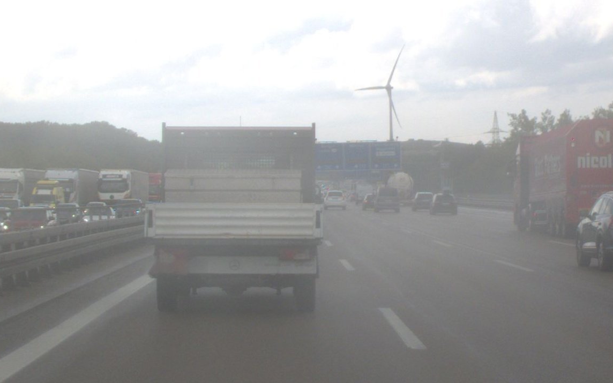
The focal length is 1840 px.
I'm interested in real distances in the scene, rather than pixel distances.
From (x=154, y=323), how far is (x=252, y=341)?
1.56 metres

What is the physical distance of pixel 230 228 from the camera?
19.9 metres

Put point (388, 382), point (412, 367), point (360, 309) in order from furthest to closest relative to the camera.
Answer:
point (360, 309) → point (412, 367) → point (388, 382)

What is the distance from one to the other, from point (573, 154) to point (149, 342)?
1733 inches

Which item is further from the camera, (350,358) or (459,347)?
(459,347)

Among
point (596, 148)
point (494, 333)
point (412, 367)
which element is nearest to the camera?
point (412, 367)

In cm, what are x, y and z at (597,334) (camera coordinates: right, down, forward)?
(311, 152, 1961)

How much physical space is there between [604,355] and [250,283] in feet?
15.0

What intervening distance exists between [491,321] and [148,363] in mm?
6575

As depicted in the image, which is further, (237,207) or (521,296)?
(521,296)

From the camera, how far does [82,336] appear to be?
1905 centimetres

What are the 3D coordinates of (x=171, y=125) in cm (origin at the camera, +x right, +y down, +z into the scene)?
(-165, -81, 2255)

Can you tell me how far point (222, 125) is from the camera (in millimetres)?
22626

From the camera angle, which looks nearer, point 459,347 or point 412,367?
point 412,367

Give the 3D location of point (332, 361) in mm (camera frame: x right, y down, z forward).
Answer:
(232, 1517, 16467)

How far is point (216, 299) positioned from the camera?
20064 mm

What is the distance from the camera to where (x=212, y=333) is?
1953 cm

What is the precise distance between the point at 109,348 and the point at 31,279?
32.3 ft

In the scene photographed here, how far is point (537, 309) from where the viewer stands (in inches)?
934

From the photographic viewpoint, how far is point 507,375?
49.7ft

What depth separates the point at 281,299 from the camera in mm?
20178

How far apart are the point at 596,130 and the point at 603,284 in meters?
31.2

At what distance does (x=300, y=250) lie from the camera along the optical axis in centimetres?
2007
